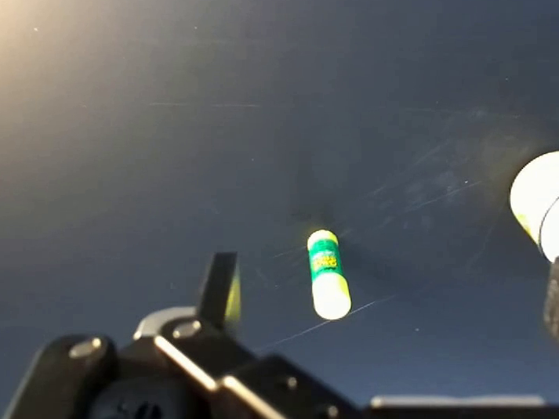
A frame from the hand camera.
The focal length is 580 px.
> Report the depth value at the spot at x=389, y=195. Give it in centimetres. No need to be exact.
57 cm, roughly.
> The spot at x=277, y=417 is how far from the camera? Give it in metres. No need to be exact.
Maybe 0.08 m.
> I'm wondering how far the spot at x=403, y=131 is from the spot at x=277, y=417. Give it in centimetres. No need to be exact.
The distance is about 48 cm.
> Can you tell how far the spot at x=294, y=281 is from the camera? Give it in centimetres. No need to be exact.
It's about 61 cm away.
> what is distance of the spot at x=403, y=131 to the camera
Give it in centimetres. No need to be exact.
54 cm from the camera.
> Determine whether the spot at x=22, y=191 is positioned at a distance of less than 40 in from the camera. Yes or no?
Yes
